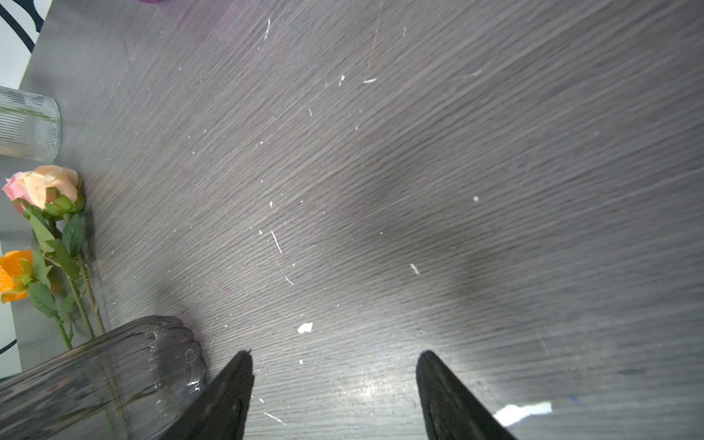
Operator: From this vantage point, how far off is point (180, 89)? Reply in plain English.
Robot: 22 centimeters.
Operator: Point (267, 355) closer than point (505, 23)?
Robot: No
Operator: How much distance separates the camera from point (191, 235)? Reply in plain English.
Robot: 22 centimeters, roughly.
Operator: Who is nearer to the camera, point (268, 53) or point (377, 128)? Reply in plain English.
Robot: Point (377, 128) sits closer.
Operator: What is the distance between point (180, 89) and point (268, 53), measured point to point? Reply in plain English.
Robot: About 10 centimeters.
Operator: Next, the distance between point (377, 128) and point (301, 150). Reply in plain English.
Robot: Around 5 centimeters.
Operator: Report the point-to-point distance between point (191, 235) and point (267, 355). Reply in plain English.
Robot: Roughly 12 centimeters in a straight line.
